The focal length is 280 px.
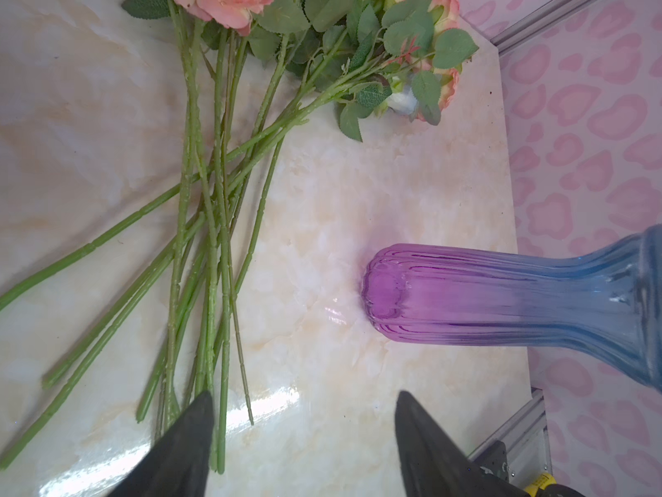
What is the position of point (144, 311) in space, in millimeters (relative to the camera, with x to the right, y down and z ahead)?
(-140, 44, 194)

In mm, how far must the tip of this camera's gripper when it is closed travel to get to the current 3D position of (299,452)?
222

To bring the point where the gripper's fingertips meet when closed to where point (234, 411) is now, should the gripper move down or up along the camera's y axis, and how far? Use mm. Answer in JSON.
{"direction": "down", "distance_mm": 80}

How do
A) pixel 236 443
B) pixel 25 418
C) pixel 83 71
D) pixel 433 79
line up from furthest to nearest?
pixel 433 79 → pixel 236 443 → pixel 83 71 → pixel 25 418

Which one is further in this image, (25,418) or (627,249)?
(627,249)

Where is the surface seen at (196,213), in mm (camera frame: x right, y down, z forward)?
(-108, -26, 212)

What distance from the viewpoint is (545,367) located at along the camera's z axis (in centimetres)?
66.2

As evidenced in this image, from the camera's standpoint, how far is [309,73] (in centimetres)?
27.8

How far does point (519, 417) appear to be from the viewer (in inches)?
22.85

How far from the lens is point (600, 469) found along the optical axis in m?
0.608

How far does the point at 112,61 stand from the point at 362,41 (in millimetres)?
234

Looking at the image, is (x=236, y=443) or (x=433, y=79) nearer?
(x=236, y=443)

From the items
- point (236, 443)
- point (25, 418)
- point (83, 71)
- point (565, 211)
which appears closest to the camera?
point (25, 418)

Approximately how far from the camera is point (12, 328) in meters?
0.149

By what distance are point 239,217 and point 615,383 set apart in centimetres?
75.2

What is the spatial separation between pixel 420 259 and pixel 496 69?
22.48 inches

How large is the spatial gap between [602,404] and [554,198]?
38.8 centimetres

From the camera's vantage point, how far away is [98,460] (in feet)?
0.560

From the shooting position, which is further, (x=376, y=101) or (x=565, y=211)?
(x=565, y=211)

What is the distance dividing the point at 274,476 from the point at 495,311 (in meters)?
0.235

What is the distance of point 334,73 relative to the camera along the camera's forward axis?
293 millimetres

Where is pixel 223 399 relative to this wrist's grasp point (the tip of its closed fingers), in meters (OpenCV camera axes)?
(-0.078, 0.064, 0.126)

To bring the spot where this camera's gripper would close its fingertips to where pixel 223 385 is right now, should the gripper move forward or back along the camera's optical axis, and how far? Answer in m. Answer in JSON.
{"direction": "forward", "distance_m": 0.126}

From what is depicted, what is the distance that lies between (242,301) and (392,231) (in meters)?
0.221

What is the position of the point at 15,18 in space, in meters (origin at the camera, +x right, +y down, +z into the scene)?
(-0.204, -0.139, 0.158)

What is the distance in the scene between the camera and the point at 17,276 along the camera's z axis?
152 mm

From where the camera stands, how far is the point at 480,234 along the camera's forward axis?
1.751ft
